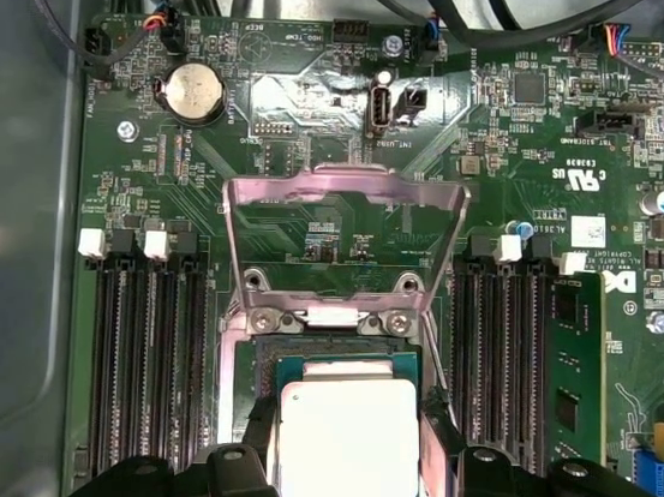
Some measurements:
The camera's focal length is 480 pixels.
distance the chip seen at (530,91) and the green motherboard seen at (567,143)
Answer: 2.4 cm.
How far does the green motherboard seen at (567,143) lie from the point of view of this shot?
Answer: 17.7 cm.
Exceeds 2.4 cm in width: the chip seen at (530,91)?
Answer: No.
